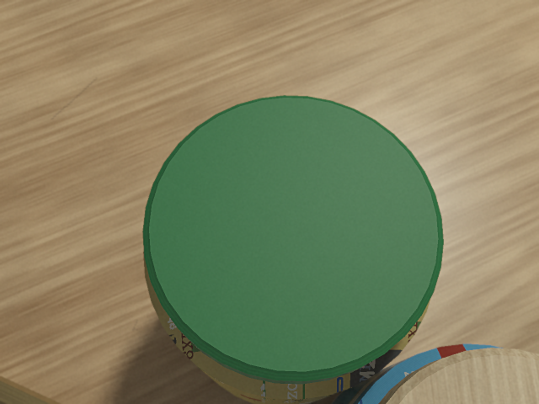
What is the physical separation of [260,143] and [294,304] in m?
0.04

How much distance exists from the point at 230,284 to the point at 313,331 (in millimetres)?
23

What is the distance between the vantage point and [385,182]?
14.7cm

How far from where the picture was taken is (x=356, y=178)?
14.7cm

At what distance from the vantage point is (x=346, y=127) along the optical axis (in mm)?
152

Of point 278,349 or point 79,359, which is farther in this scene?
point 79,359

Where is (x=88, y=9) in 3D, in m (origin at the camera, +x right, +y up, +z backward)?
(-0.099, 0.105, -0.309)

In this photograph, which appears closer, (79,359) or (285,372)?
(285,372)

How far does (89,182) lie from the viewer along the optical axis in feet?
0.89

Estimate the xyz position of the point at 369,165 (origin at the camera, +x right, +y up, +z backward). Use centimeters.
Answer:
(2.6, 1.0, -14.8)

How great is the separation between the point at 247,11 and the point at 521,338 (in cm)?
21.5

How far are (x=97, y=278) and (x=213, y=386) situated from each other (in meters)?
0.07

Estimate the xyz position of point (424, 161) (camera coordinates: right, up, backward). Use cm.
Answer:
(7.6, 2.0, -27.8)

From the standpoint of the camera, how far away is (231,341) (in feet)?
0.43

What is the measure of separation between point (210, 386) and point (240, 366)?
11.6cm

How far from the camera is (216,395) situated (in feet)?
0.78

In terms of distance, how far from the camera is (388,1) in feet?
1.03

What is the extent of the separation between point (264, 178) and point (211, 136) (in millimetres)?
18

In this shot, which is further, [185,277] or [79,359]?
[79,359]

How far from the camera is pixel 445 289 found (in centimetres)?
25.5

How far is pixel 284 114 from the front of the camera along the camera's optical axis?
0.504 feet
